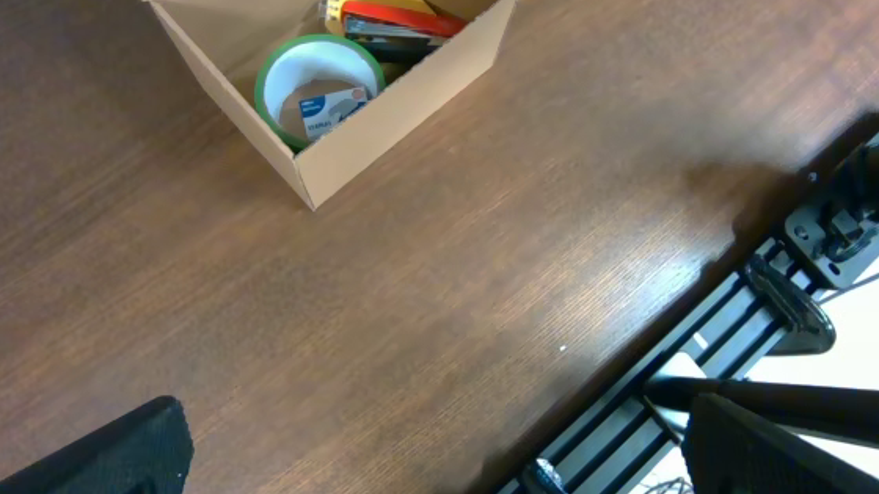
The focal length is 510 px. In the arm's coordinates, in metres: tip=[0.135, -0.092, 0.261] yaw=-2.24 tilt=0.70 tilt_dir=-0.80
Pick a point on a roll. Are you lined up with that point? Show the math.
Roll: at (319, 87)
Going straight down, the gripper lands at: (398, 379)
Offset right in the image ~ -0.068 m
Offset up in the image ~ 0.218 m
Image right, in the arm's axes = (cos(yaw), sin(yaw)) = (cos(-2.24), sin(-2.24)) = (-0.620, -0.784)
Image up, in the arm's axes = (-sin(yaw), cos(yaw)) = (0.784, -0.620)
Move = offset right * image right + offset up * image up = -0.068 * (-0.620, -0.784) + 0.218 * (0.784, -0.620) = (0.213, -0.082) m
Target = tip + move = (0.135, -0.092) + (0.213, -0.082) = (0.348, -0.174) m
Distance to move = sqrt(0.213**2 + (-0.082)**2) = 0.228 m
Lined up (within 0.02 m)? 0.228 >= 0.02, so no
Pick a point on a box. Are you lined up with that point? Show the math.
Box: at (396, 115)
Going straight down, the gripper lands at: (398, 379)
Offset right in the image ~ -0.008 m
Offset up in the image ~ 0.175 m
Image right, in the arm's axes = (cos(yaw), sin(yaw)) = (cos(-2.24), sin(-2.24)) = (-0.620, -0.784)
Image up, in the arm's axes = (-sin(yaw), cos(yaw)) = (0.784, -0.620)
Move = offset right * image right + offset up * image up = -0.008 * (-0.620, -0.784) + 0.175 * (0.784, -0.620) = (0.142, -0.102) m
Target = tip + move = (0.135, -0.092) + (0.142, -0.102) = (0.277, -0.194) m
Distance to move = sqrt(0.142**2 + (-0.102)**2) = 0.175 m
Lined up (within 0.02 m)? 0.175 >= 0.02, so no
